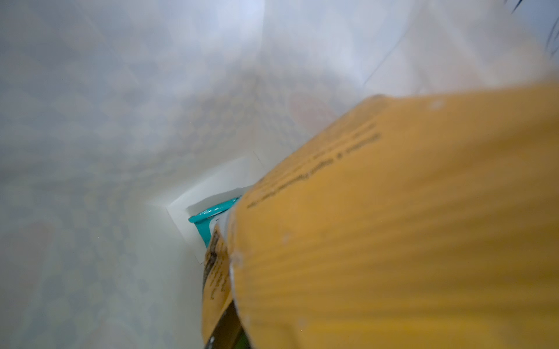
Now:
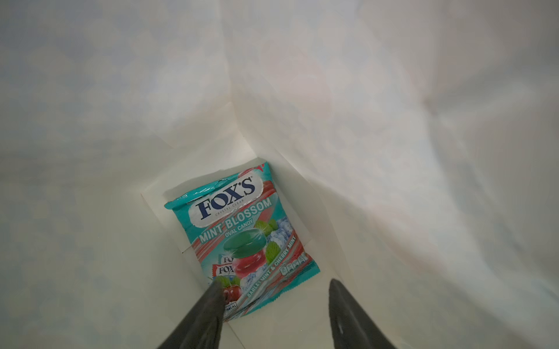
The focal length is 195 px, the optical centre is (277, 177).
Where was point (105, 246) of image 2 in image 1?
[145, 253]
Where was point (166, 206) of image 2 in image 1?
[190, 220]
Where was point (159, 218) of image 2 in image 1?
[181, 231]
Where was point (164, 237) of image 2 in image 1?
[185, 248]
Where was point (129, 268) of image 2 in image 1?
[162, 274]
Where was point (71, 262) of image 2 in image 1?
[123, 264]
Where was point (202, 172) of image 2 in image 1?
[222, 190]
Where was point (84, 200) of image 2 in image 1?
[130, 212]
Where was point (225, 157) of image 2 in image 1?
[243, 177]
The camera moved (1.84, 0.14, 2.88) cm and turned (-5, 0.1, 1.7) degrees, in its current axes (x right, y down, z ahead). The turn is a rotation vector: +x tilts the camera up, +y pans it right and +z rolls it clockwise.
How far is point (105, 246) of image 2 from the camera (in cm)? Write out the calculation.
In image 1: (145, 253)
Lens distortion: small
With the camera's turn undone = (145, 253) rotated by (5, -0.1, -1.7) degrees = (150, 238)
Parallax in x = 150 - 105 = 45 px
Pixels from centre = 150 - 277 = -127 px
Depth = (focal length * move right - pixels from centre * move ahead) / parallax = (195 * 1.84 - (-127) * 2.88) / 45 = (358.8 - (-365.76)) / 45 = 724.56 / 45 = 16.1 cm
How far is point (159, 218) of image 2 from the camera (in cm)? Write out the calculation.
In image 1: (181, 231)
Lens distortion: small
With the camera's turn undone = (181, 231) rotated by (5, -0.1, -1.7) degrees = (184, 216)
Parallax in x = 184 - 159 = 25 px
Pixels from centre = 184 - 277 = -93 px
Depth = (focal length * move right - pixels from centre * move ahead) / parallax = (195 * 1.84 - (-93) * 2.88) / 25 = (358.8 - (-267.84)) / 25 = 626.64 / 25 = 25.1 cm
